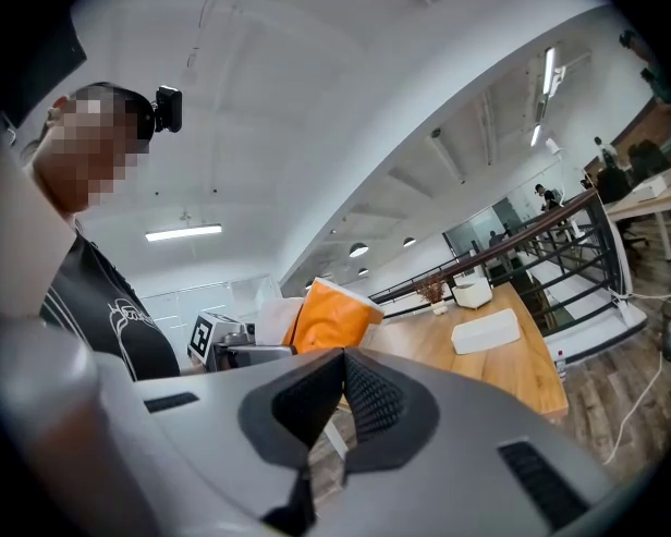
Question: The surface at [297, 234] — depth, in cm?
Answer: 338.1 centimeters

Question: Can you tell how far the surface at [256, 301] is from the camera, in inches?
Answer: 160.7 inches

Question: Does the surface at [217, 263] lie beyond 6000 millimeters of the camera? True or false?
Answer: false

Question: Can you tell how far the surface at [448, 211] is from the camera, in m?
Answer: 6.732 meters

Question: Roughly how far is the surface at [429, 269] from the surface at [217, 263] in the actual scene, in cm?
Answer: 881.8 centimeters

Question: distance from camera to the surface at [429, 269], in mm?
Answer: 7712 millimeters

